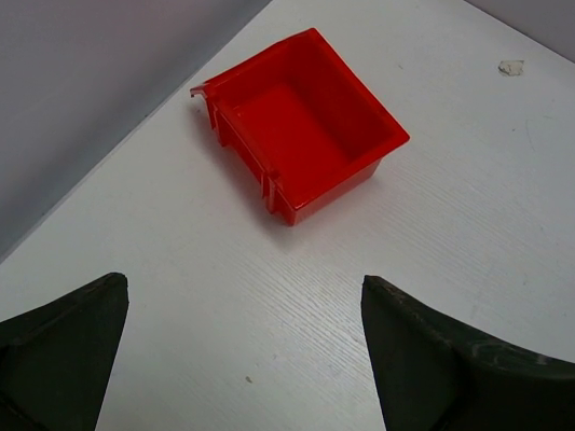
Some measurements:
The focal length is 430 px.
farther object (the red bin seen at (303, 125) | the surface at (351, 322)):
The red bin seen at (303, 125).
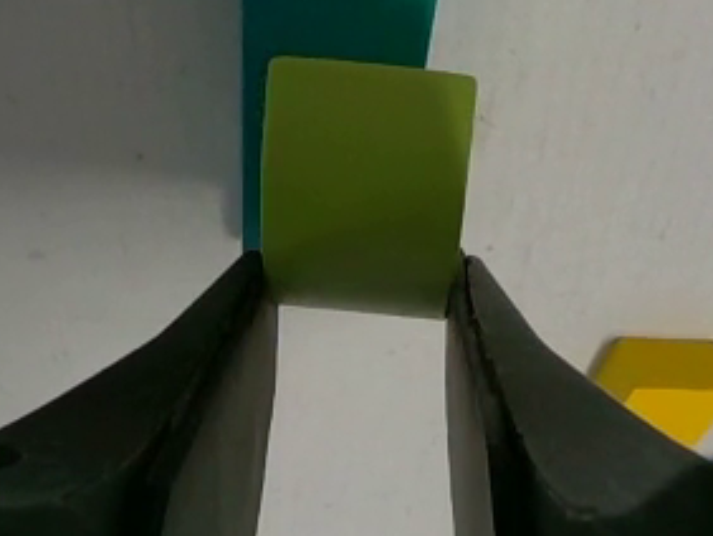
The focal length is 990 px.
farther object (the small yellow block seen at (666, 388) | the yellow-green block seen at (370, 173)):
The small yellow block.
